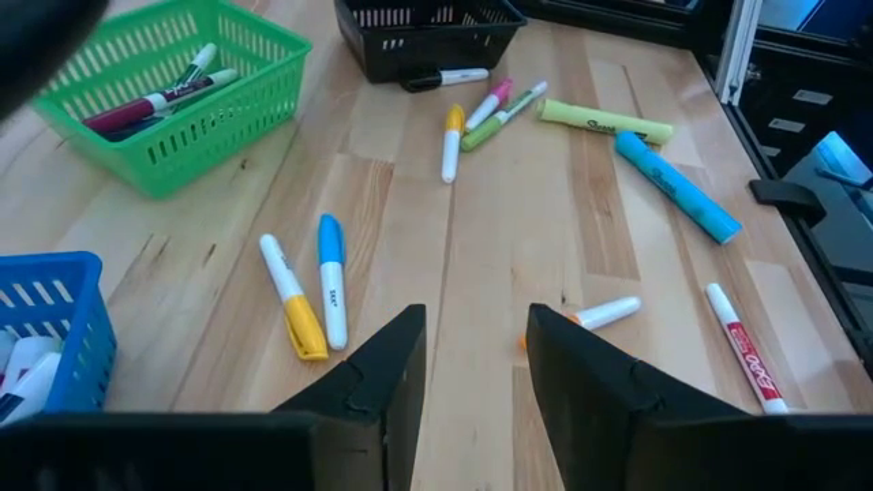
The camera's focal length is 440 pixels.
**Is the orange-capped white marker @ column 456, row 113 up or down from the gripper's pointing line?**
up

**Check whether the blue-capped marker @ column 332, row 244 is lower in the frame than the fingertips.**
no

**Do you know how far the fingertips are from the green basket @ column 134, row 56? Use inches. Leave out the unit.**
13.2

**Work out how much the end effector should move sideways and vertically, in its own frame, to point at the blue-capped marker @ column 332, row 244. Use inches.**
left by 2.9 / down by 1.2

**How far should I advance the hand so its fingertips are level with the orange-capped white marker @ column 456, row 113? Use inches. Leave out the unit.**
11.0

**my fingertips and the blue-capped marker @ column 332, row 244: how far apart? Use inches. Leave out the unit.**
6.8

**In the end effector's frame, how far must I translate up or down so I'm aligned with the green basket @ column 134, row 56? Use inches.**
up by 3.1

